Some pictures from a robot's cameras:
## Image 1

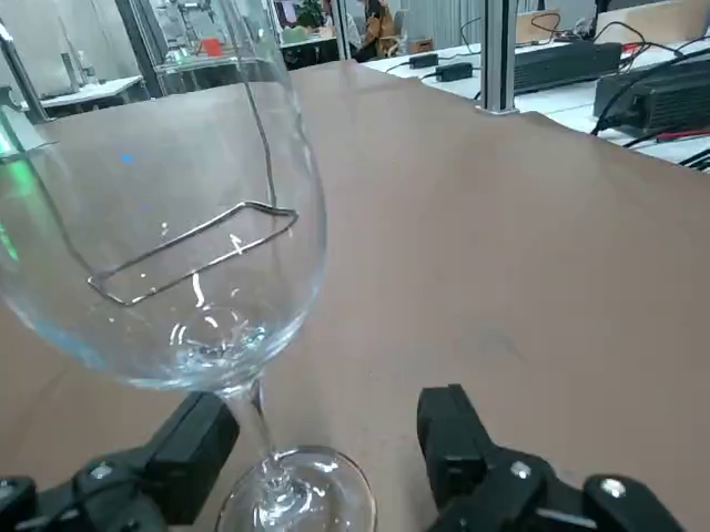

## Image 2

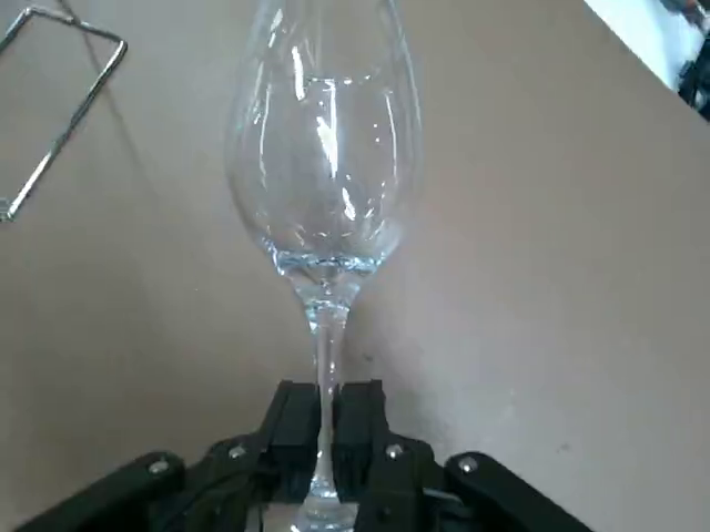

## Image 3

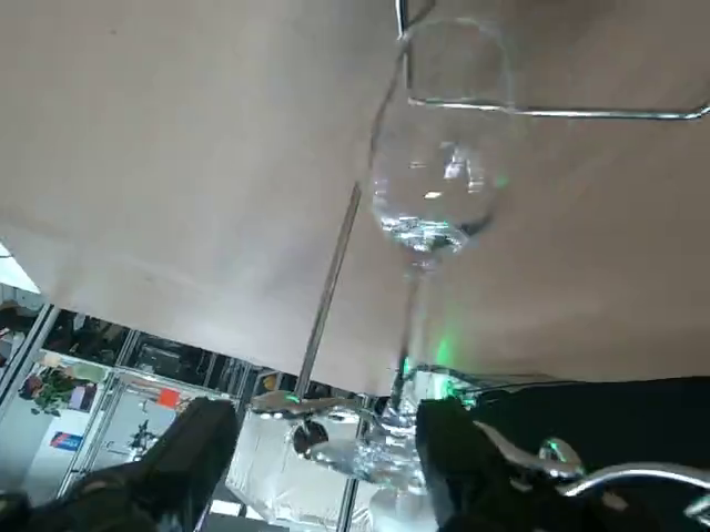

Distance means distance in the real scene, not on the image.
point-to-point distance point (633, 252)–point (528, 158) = 183 mm
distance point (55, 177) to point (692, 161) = 693 mm
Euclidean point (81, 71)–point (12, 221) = 532 mm
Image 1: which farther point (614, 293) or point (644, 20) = point (644, 20)
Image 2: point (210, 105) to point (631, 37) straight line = 365 mm
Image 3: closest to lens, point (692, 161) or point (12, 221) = point (692, 161)
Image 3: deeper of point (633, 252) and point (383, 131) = point (633, 252)
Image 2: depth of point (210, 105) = 376 mm
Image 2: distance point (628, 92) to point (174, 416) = 436 mm
